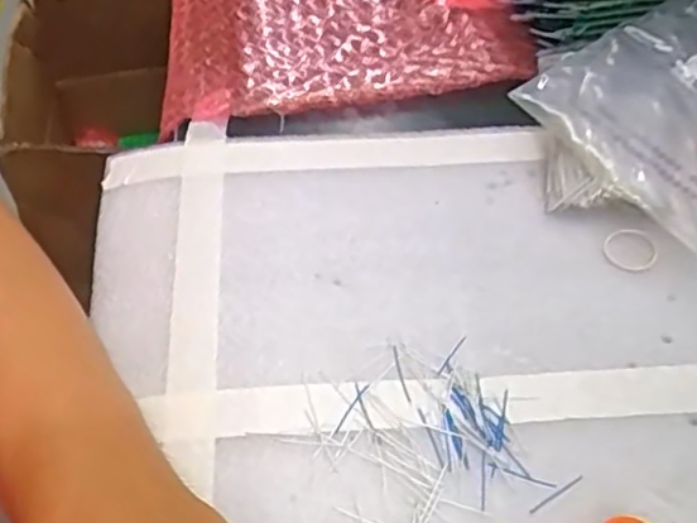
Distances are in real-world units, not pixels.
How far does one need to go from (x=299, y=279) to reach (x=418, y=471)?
94 mm

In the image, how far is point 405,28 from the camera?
442 mm

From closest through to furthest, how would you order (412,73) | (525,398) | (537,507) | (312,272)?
(537,507) → (525,398) → (312,272) → (412,73)

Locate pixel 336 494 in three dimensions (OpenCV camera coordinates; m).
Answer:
(-0.004, 0.080, 0.264)

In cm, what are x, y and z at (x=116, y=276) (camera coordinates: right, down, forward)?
(-9.9, 0.6, 32.6)

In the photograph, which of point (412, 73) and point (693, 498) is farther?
point (412, 73)

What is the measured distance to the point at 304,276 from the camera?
32.3 centimetres

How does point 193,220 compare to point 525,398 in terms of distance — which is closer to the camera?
point 525,398

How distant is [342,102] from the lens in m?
0.407

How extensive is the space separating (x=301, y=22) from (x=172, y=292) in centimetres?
19.0

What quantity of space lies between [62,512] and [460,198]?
0.741ft

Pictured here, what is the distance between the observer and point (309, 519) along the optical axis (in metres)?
0.259

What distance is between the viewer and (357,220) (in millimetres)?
346

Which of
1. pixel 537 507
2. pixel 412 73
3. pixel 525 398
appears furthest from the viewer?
pixel 412 73

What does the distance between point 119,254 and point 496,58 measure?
8.90 inches

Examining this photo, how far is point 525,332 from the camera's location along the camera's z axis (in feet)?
1.023

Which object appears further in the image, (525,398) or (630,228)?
(630,228)

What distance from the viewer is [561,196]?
350 millimetres

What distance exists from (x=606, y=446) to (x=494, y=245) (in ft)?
0.323

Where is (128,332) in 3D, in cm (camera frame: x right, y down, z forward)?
(-8.9, 2.9, 30.7)

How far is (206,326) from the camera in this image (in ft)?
1.002

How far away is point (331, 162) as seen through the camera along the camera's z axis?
1.214ft

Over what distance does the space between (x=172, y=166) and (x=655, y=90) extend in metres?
0.224
